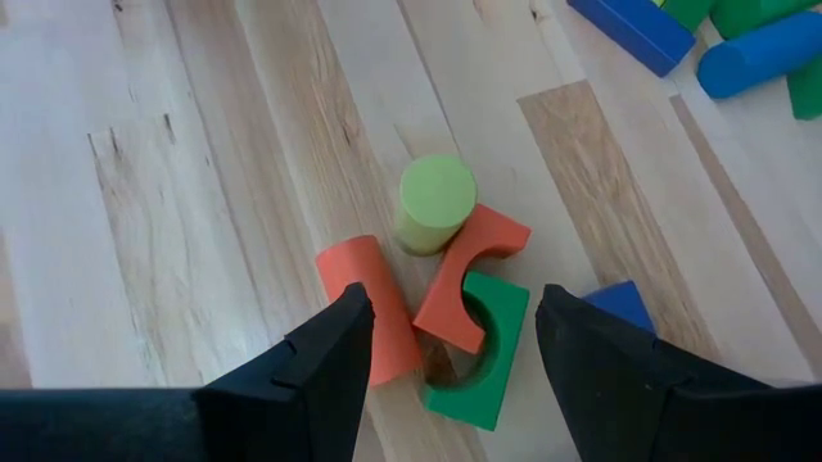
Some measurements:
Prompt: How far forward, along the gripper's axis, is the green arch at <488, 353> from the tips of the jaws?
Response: 0.057m

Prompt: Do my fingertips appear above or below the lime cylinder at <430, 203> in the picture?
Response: below

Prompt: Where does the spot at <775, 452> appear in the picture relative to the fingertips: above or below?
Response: below

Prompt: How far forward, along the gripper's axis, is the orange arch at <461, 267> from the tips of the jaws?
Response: 0.067m

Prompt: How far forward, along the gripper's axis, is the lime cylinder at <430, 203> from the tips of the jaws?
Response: 0.053m

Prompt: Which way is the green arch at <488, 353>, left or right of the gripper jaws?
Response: right

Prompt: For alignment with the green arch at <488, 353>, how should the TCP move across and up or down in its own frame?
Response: 0.022m to the right and 0.055m down

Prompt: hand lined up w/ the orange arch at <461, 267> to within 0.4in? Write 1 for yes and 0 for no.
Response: 0

